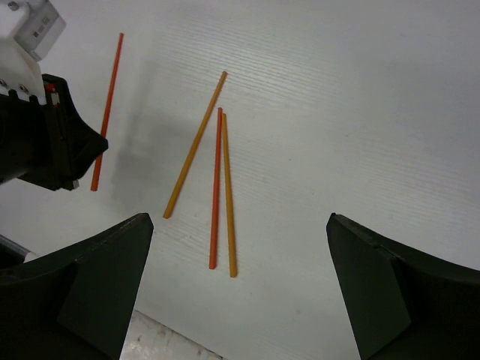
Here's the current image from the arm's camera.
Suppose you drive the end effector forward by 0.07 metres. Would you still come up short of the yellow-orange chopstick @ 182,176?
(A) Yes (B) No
A
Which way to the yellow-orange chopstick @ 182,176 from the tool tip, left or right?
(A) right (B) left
B
